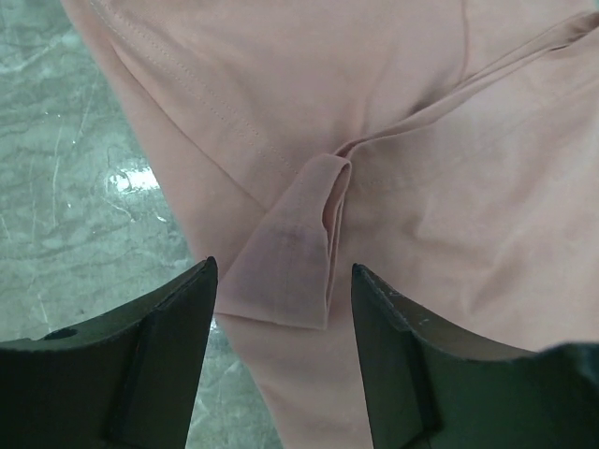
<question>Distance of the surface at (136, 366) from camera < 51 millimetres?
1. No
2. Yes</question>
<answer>1. No</answer>
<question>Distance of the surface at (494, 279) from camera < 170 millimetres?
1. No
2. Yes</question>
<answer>1. No</answer>
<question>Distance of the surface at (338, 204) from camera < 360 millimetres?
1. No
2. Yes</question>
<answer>2. Yes</answer>
